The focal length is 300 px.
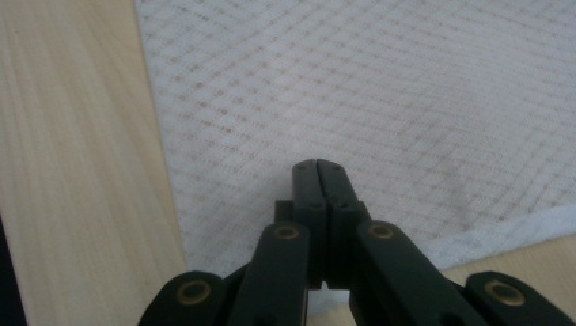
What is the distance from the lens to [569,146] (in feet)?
0.42

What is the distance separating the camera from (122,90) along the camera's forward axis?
0.385ft

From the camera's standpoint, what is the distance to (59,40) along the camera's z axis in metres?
0.12

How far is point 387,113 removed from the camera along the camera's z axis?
0.12m

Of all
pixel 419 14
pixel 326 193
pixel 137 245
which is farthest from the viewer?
pixel 419 14

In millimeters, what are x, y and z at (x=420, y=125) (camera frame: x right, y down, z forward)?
(56, -16, 124)

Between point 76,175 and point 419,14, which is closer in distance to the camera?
point 76,175

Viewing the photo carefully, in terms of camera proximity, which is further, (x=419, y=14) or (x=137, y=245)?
(x=419, y=14)

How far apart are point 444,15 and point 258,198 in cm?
11.9

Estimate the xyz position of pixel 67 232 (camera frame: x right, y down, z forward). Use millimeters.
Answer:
(-80, 25, 106)

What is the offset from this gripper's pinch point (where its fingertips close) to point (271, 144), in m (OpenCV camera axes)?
(-0.015, -0.014, 0.005)

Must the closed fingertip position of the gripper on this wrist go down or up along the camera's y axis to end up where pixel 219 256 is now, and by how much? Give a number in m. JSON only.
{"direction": "down", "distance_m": 0.028}

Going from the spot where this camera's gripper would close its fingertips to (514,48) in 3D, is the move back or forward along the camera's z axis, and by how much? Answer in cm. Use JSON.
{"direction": "forward", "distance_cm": 2.3}

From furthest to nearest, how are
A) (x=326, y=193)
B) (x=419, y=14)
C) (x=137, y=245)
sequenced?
1. (x=419, y=14)
2. (x=137, y=245)
3. (x=326, y=193)

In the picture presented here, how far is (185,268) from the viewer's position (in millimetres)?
107

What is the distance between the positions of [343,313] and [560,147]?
12.2cm

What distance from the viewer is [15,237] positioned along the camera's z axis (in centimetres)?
10.4

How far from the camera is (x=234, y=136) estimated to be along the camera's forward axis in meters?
0.12

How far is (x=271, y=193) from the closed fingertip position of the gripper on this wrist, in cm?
1.6

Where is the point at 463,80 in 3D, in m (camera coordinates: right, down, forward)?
(0.078, -0.036, 0.130)

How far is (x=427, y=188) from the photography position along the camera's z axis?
11.9 cm

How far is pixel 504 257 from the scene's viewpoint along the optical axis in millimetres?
116

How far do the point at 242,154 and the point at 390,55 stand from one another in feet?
0.26

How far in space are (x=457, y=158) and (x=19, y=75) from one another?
0.587 ft

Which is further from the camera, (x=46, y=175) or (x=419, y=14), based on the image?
(x=419, y=14)

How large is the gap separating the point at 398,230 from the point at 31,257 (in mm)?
123

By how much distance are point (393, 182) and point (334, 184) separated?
0.147 ft
